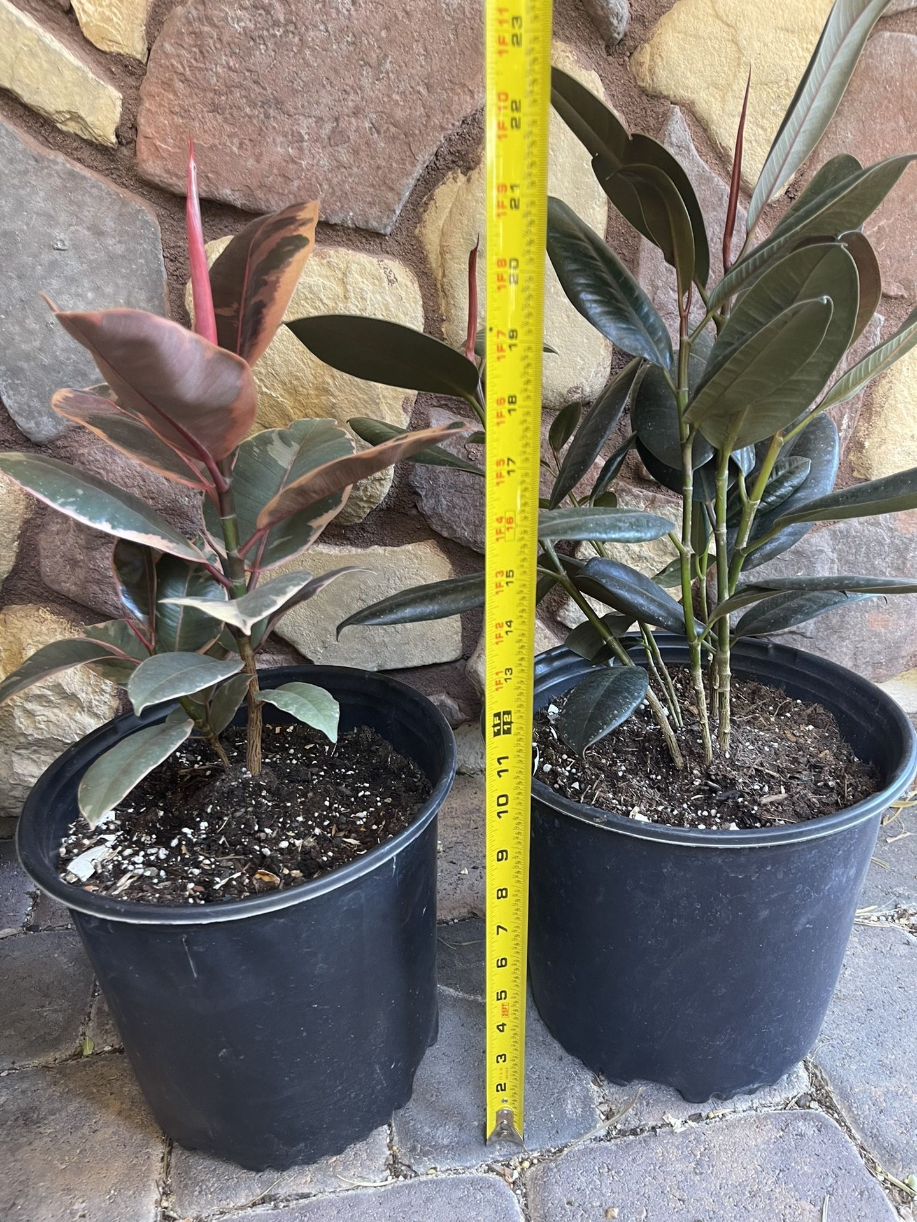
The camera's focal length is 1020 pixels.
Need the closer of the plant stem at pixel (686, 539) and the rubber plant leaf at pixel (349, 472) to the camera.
rubber plant leaf

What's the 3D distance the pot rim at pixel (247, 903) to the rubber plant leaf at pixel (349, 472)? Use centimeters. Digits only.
22.3

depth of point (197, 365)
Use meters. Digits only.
0.435

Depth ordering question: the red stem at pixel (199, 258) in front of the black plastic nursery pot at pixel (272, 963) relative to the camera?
Yes

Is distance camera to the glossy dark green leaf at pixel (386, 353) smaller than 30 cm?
No

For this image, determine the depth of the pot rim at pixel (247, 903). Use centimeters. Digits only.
51.5

